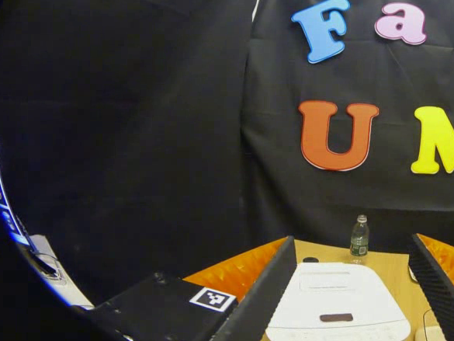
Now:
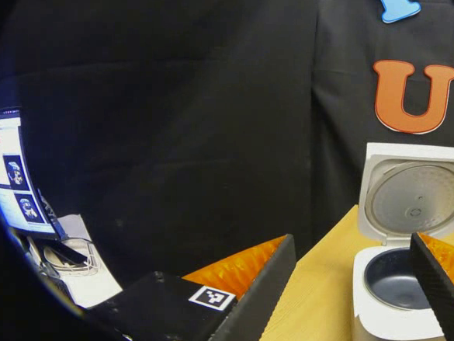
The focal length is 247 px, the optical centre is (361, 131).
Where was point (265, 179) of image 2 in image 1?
[201, 215]
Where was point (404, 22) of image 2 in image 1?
[328, 62]
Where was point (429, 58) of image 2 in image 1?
[352, 97]
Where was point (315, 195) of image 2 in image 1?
[252, 230]
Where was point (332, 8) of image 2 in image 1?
[262, 48]
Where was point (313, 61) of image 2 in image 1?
[243, 102]
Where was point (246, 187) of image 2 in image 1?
[183, 222]
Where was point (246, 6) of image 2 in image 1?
[181, 49]
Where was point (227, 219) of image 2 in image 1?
[169, 252]
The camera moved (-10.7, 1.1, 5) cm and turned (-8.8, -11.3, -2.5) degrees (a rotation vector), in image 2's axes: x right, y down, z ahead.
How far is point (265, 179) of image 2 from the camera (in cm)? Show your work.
Match in image 1: (201, 215)
Lens distortion: too large to triangulate
Estimated depth: about 85.6 cm
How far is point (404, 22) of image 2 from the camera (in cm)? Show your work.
Match in image 1: (328, 62)
Lens distortion: too large to triangulate
Estimated depth: about 92.4 cm
